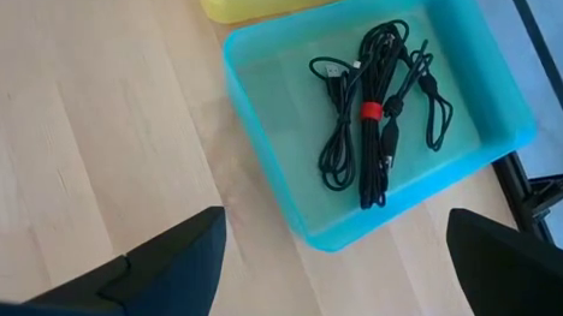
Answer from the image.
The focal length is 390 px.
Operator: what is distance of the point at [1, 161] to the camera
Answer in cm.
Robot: ~30.8 centimeters.
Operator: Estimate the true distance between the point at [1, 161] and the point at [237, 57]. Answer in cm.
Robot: ~19.9 centimeters.
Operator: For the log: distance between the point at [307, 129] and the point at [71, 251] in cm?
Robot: ~21.9 centimeters.
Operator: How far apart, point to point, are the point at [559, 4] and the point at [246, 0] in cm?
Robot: ~189.8 centimeters.
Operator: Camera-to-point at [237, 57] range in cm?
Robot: ~33.7 centimeters.
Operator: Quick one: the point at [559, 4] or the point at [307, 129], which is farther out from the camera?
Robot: The point at [559, 4].
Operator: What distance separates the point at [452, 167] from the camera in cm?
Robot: ~38.4 centimeters.
